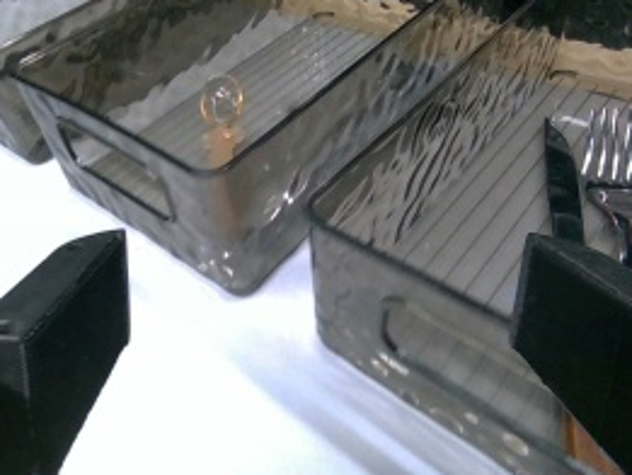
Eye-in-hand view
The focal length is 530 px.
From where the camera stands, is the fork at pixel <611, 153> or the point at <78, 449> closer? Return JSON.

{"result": "point at <78, 449>"}

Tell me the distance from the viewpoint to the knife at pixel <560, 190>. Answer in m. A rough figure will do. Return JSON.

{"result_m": 0.27}

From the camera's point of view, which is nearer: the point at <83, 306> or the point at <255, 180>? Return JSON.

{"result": "point at <83, 306>"}

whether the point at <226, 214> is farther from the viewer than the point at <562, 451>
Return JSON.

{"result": true}

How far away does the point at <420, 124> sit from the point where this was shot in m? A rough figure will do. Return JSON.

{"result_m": 0.21}

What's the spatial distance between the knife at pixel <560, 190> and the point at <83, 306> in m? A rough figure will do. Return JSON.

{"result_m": 0.25}

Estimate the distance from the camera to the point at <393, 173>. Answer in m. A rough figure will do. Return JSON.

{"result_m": 0.21}

